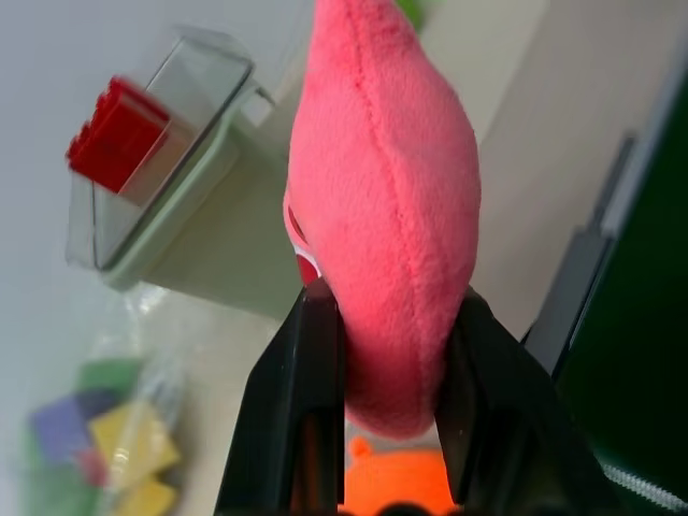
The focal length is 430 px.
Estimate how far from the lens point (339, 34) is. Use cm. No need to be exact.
Looks like 8 cm.
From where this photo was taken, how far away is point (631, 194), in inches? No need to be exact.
Estimated at 6 in.
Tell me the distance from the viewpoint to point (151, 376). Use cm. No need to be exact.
I'd estimate 41 cm.
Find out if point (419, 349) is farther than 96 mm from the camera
nope
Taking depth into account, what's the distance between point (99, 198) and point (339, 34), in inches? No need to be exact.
roughly 11 in
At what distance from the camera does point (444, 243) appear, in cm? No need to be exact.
Around 7 cm.
